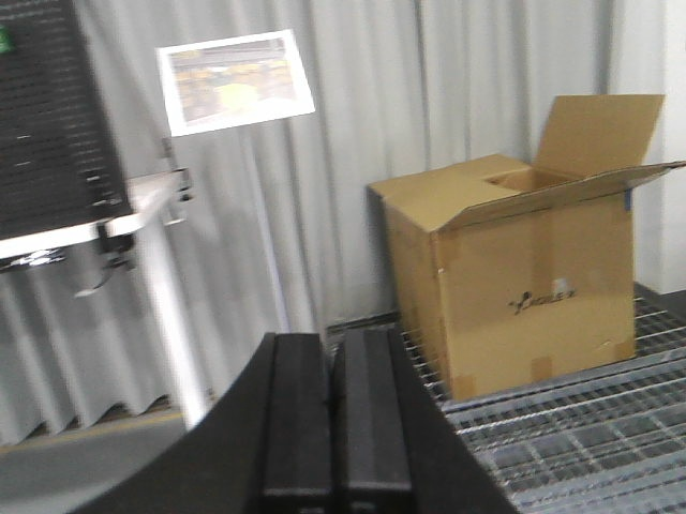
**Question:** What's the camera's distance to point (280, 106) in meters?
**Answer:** 1.12

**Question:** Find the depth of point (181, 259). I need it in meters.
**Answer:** 1.65

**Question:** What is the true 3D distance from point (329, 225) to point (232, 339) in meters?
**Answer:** 0.51

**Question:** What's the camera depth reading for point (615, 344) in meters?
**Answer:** 1.31

